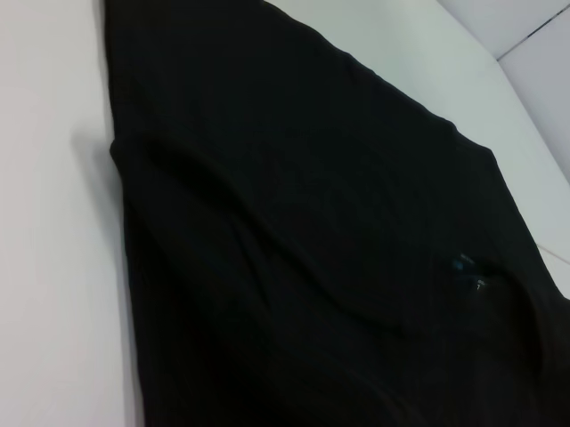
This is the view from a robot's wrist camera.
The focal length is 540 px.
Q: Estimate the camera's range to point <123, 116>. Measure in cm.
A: about 25.5 cm
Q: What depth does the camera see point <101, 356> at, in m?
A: about 0.185 m
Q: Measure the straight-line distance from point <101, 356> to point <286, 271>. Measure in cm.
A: about 10.9 cm
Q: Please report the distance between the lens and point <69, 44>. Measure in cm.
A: about 25.7 cm
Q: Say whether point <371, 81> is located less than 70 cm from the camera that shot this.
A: yes
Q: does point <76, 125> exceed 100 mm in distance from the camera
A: yes
